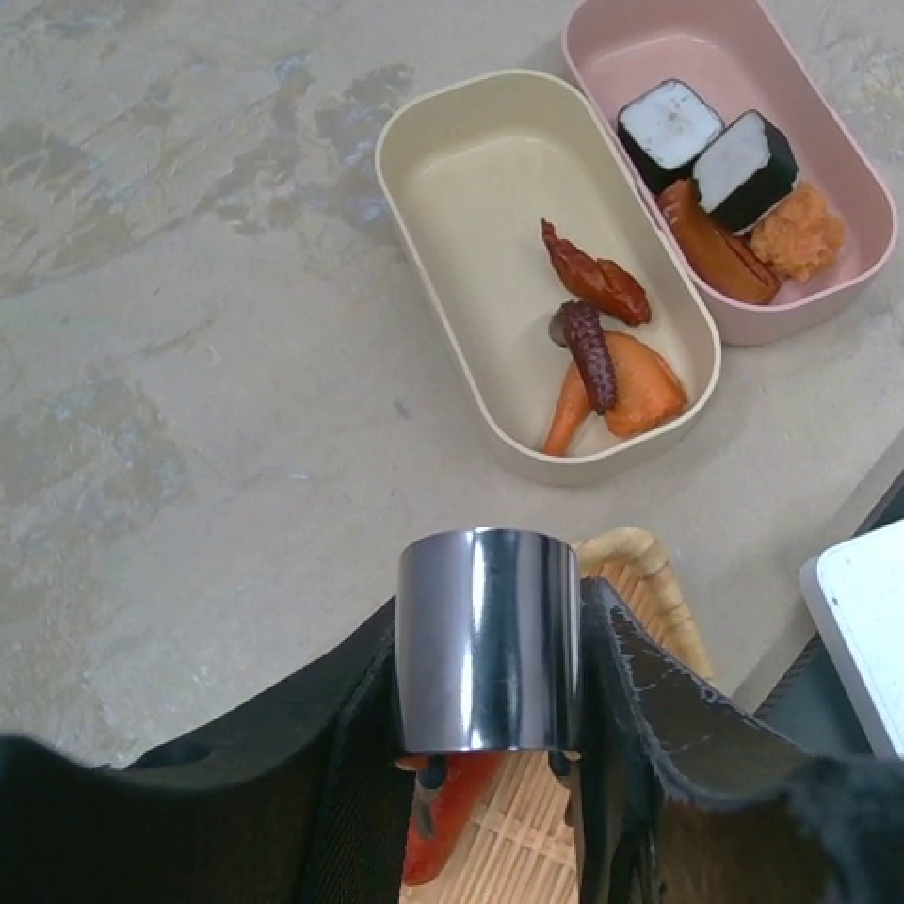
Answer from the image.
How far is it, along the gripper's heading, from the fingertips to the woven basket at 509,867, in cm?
0.6 cm

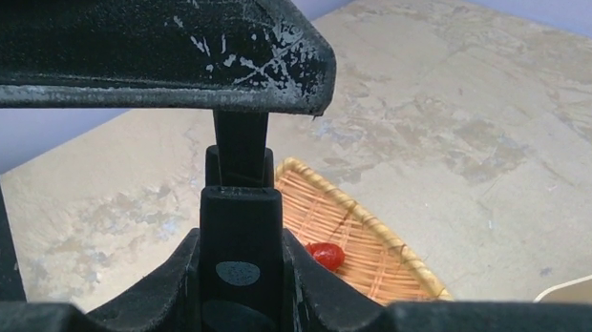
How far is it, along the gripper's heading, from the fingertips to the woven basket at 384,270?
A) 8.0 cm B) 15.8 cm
A

